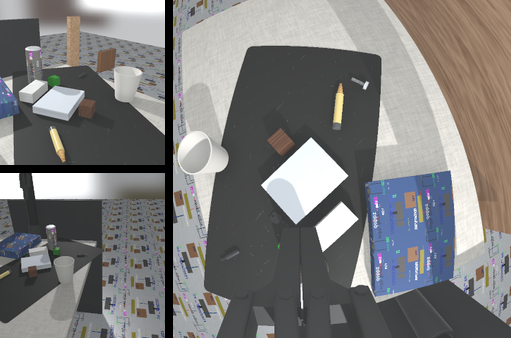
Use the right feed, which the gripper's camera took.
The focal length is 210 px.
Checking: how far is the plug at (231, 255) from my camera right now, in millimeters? around 391 mm
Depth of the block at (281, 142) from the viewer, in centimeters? around 39.5 cm
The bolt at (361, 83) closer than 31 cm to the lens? no
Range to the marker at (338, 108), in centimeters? around 42.9 cm
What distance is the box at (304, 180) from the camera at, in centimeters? around 40.3 cm
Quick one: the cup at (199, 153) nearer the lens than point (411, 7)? yes
